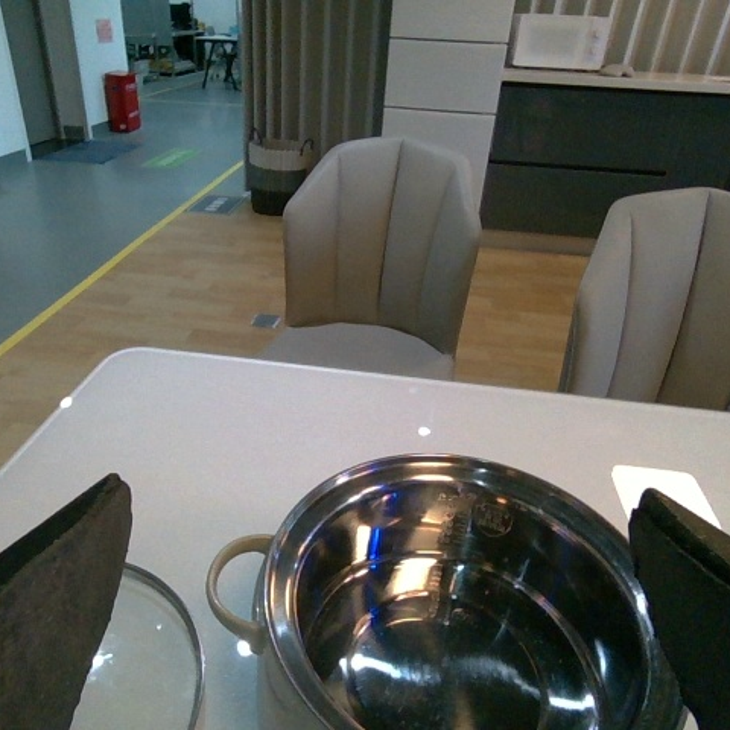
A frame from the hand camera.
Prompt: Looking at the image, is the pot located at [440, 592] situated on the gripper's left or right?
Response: right

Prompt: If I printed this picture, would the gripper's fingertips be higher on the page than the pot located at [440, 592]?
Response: yes

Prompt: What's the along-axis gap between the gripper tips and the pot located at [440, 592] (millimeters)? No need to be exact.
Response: 232

